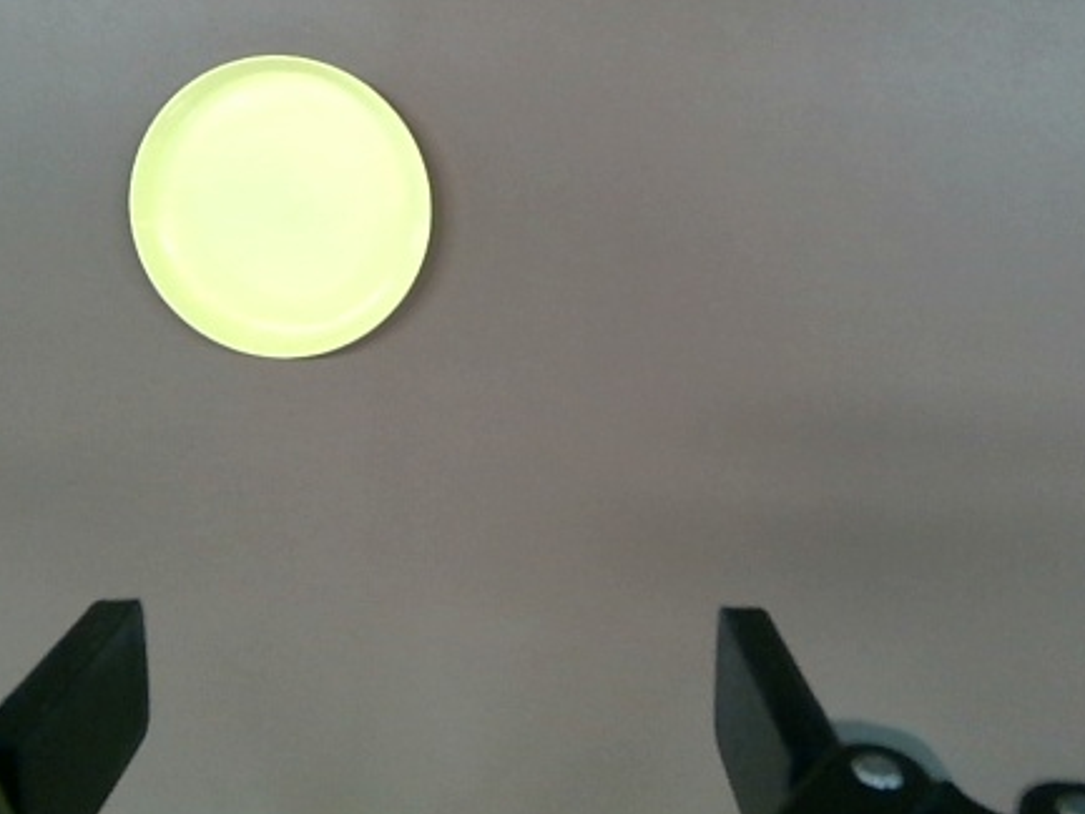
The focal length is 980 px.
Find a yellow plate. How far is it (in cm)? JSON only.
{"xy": [282, 207], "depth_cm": 61.0}
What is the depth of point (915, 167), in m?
0.606
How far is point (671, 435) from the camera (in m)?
0.631
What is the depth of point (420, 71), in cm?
60.0
